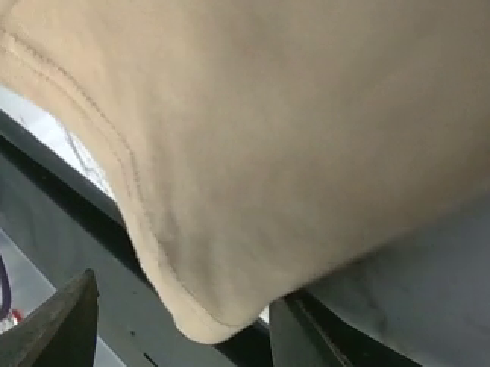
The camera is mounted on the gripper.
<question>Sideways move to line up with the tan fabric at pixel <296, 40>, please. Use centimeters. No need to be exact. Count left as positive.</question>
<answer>-2</answer>
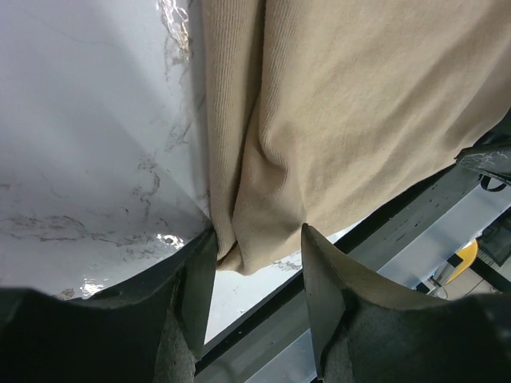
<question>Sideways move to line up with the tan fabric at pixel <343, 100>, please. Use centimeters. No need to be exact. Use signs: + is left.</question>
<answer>-4</answer>
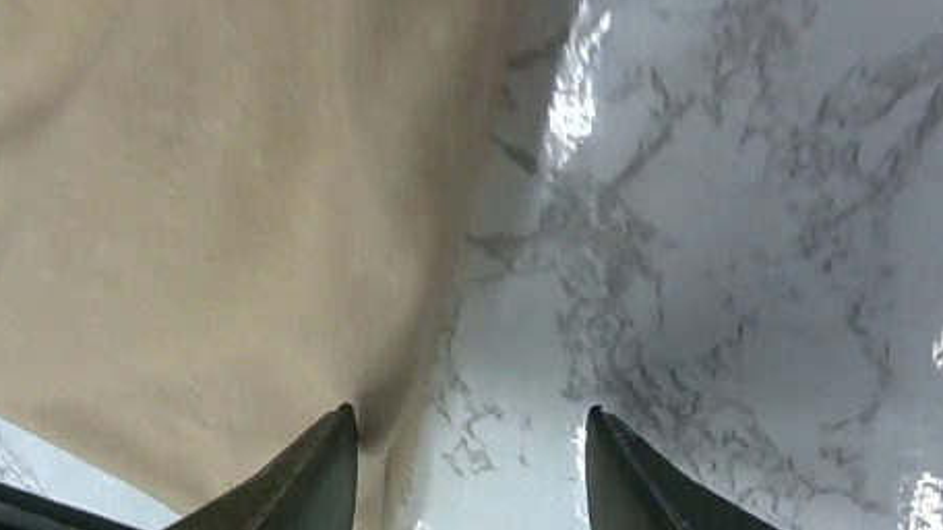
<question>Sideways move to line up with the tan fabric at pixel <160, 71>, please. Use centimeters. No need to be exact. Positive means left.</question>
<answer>6</answer>
